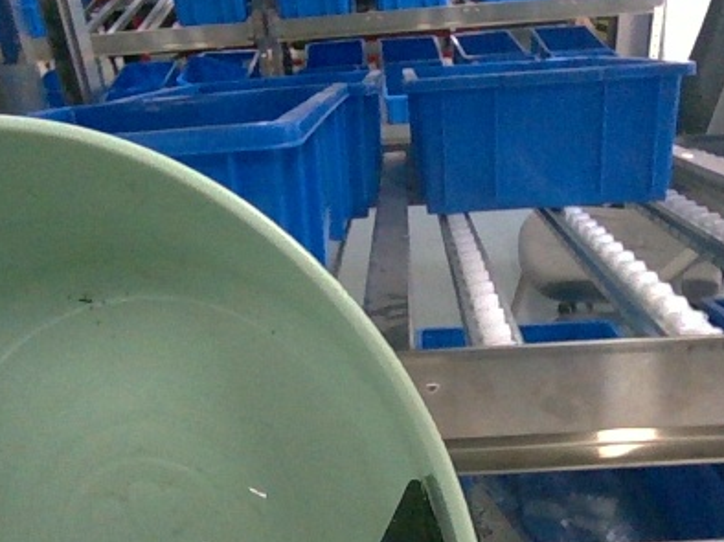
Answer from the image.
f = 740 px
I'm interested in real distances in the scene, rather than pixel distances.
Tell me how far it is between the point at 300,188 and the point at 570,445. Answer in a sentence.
As the crow flies, the point at 300,188 to the point at 570,445 is 0.268 m.

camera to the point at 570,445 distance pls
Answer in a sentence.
In this image, the depth of the point at 570,445 is roughly 0.522 m.

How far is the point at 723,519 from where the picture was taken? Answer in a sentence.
The distance from the camera to the point at 723,519 is 0.956 m.

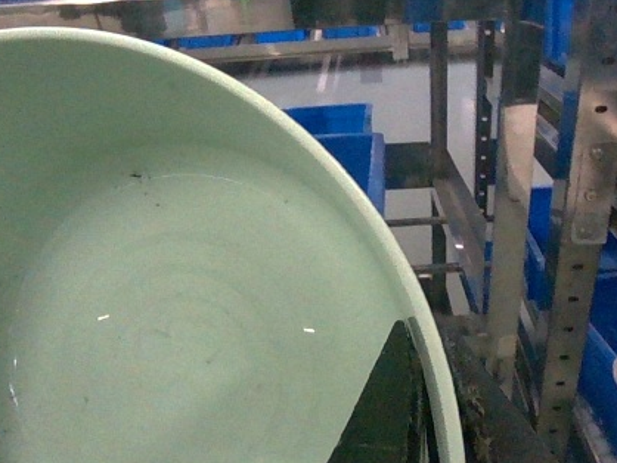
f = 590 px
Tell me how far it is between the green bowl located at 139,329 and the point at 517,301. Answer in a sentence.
As the crow flies, the green bowl located at 139,329 to the point at 517,301 is 0.661 m.

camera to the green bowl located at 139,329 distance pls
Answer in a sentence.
In this image, the depth of the green bowl located at 139,329 is roughly 0.123 m.

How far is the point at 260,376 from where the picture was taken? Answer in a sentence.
The distance from the camera to the point at 260,376 is 0.117 m.

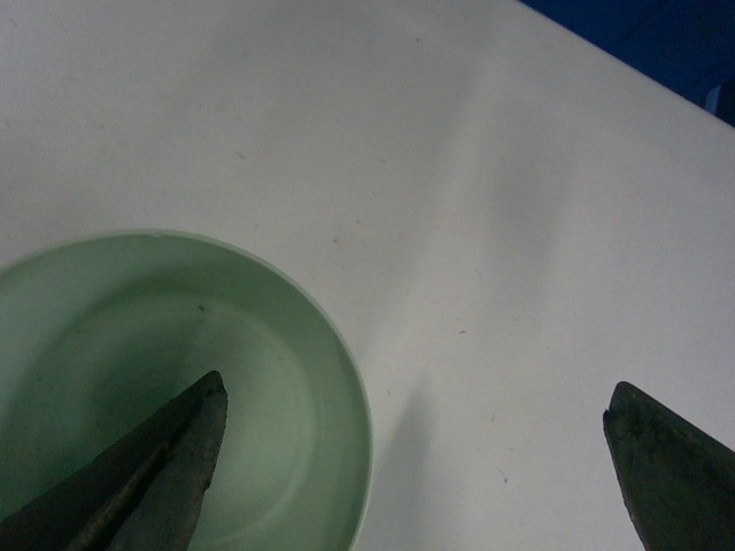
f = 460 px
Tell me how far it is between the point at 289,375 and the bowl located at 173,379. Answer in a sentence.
As the crow flies, the point at 289,375 to the bowl located at 173,379 is 0.037 m.

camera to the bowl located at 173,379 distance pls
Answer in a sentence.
In this image, the depth of the bowl located at 173,379 is roughly 0.150 m.

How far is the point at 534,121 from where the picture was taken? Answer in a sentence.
The distance from the camera to the point at 534,121 is 0.224 m.

